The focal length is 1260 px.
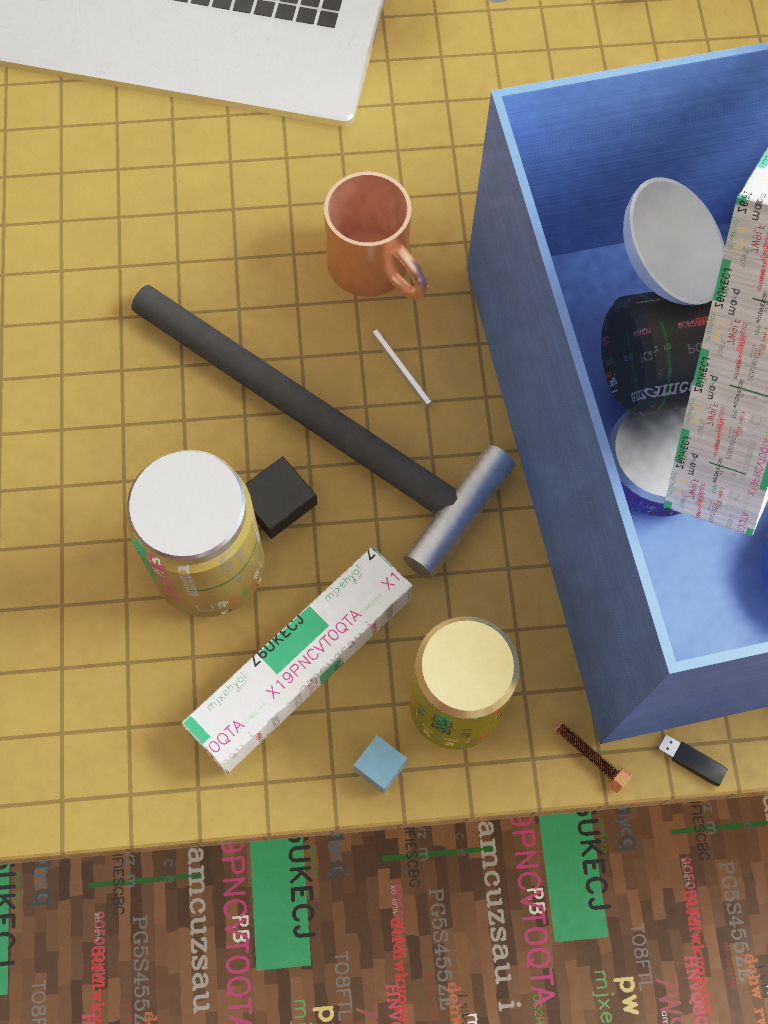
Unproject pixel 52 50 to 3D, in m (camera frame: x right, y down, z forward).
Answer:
(-0.287, -0.400, 1.093)

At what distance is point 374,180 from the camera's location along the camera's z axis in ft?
3.225

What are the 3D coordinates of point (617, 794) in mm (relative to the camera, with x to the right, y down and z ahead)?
(165, 199, 888)

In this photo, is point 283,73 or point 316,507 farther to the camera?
point 283,73

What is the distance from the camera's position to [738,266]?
0.626 meters

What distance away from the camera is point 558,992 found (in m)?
1.572

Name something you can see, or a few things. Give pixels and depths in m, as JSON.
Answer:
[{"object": "bowl", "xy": [673, 242], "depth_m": 0.916}, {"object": "cube", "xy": [380, 764], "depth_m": 0.867}]

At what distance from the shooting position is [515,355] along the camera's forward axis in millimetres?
919

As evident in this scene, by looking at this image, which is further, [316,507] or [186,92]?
[186,92]

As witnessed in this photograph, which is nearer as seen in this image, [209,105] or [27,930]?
[209,105]

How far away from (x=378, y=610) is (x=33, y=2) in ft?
2.097

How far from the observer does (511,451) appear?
3.212 feet

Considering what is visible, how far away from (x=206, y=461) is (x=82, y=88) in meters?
0.449

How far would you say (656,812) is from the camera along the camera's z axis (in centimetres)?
165.1

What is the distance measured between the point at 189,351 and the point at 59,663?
267 mm

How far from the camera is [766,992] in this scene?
1.576 metres

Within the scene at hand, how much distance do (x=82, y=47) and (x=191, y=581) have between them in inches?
20.98

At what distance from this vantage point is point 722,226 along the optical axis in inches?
41.31
